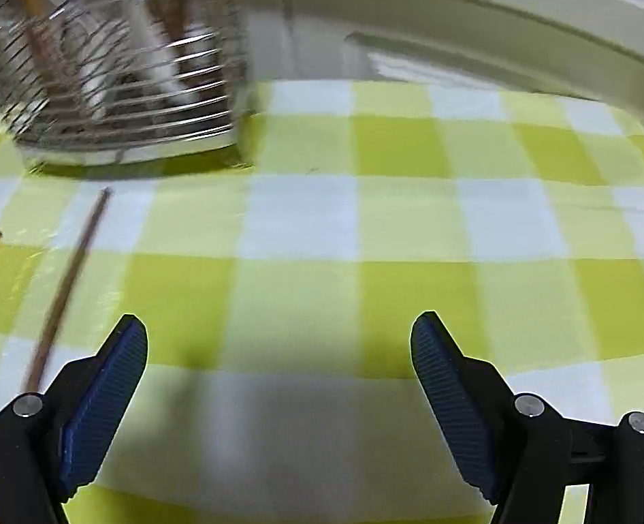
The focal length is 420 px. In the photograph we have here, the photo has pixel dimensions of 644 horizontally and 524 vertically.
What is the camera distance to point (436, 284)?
0.620 ft

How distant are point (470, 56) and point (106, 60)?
0.30 meters

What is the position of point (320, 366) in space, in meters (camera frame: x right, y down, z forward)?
(0.000, 0.042, 0.168)

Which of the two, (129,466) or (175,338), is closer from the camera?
(129,466)

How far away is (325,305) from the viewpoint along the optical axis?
0.603ft

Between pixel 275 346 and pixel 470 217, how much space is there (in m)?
0.12

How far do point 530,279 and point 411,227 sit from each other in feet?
0.22

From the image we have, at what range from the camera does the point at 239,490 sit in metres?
0.14

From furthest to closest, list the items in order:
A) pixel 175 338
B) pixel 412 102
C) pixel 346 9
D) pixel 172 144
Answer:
pixel 346 9 > pixel 412 102 > pixel 172 144 > pixel 175 338

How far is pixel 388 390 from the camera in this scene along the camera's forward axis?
161mm

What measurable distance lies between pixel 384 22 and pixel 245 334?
0.31 m

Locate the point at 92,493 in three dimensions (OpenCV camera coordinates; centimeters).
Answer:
(-8.7, 9.6, 13.1)

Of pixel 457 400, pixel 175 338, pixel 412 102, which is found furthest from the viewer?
pixel 412 102

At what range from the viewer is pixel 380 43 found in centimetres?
35.8

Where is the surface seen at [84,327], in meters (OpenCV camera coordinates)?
(-0.110, 0.034, 0.174)

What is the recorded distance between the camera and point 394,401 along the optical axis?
0.521 ft

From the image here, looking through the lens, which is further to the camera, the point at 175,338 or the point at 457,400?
the point at 175,338

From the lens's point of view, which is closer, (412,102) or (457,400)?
(457,400)

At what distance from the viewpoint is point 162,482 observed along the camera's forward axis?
0.14 m

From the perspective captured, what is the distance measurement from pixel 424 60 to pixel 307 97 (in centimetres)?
15.2

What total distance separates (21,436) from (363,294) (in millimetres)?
149

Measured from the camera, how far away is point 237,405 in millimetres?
157

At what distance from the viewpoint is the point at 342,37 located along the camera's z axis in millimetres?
368
